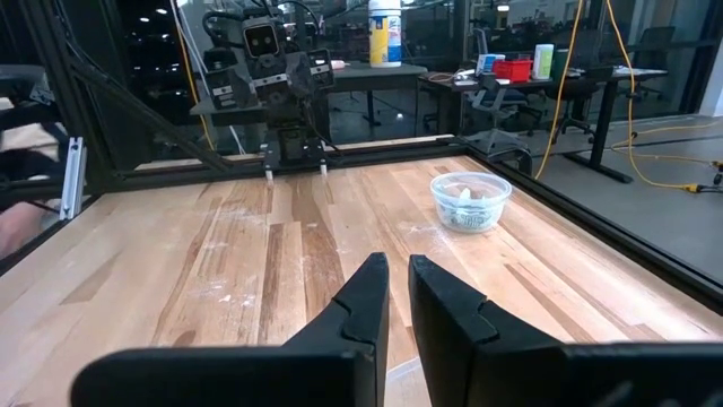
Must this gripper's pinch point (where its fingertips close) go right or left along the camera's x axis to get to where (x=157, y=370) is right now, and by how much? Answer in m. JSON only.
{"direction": "left", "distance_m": 0.031}

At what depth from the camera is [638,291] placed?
36.4 centimetres

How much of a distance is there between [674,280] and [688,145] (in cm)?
404.3

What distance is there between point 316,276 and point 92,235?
36.3cm

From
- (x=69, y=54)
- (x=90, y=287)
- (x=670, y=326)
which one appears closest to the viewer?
(x=670, y=326)

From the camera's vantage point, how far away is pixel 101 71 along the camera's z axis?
0.62m

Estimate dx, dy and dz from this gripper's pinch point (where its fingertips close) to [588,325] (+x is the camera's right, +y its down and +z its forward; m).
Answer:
(0.188, 0.090, 0.218)

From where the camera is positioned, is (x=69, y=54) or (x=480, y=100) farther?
(x=480, y=100)

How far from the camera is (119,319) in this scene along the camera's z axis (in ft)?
1.18

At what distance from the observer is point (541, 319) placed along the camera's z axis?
0.34 metres

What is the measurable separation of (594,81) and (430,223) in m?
2.88

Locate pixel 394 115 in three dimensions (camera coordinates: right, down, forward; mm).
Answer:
(243, -786, 3257)

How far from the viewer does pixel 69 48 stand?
57.9cm

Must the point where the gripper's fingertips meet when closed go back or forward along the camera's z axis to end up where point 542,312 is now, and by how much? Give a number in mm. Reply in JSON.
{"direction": "forward", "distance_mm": 236}

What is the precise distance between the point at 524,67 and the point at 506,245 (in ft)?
7.93

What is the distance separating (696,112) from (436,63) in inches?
122.40

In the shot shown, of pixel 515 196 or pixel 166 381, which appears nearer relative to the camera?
pixel 166 381

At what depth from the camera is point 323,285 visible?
1.306ft

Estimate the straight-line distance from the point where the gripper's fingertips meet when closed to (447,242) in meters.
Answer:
0.37

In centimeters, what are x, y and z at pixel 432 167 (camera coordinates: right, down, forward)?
(13.0, -7.3, 73.6)

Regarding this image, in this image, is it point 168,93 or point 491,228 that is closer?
point 491,228

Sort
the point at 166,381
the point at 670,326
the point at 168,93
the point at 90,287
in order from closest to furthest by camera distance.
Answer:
the point at 166,381
the point at 670,326
the point at 90,287
the point at 168,93

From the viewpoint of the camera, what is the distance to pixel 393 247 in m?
0.47

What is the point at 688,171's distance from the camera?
283.9 centimetres

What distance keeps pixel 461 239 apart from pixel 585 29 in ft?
11.55

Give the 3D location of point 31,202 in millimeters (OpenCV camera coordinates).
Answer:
(-593, -3, 639)

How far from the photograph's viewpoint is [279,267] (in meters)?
0.43
